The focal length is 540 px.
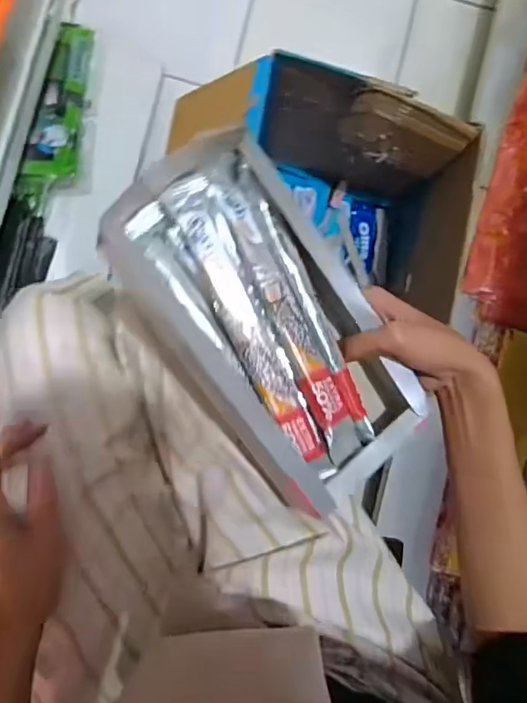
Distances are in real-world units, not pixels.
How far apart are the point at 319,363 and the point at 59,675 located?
0.31m

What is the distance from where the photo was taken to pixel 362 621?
16.92 inches

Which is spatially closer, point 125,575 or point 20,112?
point 125,575

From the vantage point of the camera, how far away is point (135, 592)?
432mm

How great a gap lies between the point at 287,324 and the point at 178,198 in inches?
4.42

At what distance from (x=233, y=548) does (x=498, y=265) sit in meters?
0.69

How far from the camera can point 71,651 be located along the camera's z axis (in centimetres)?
41.3

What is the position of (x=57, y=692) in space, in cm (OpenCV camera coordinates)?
(-15.9, 26.4, 41.7)

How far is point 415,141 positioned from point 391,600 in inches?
21.89

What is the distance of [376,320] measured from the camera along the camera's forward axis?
387mm

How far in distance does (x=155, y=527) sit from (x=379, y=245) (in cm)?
62.9

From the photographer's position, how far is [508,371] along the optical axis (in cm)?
87.1

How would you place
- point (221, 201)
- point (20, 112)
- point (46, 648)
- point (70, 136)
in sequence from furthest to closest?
1. point (70, 136)
2. point (20, 112)
3. point (46, 648)
4. point (221, 201)

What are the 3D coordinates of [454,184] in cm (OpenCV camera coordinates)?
(24.0, -20.9, 67.6)

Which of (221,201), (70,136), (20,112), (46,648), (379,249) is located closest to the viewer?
(221,201)

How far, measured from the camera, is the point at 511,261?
2.929ft

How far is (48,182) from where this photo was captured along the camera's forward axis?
789mm

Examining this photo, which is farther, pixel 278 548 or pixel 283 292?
pixel 278 548

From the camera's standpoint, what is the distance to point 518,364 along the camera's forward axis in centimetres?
85.9

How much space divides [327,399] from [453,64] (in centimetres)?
90.9

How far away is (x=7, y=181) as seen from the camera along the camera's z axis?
684 millimetres

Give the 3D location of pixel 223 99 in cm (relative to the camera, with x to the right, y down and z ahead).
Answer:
(-4.9, -30.7, 65.5)

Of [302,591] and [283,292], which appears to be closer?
[283,292]
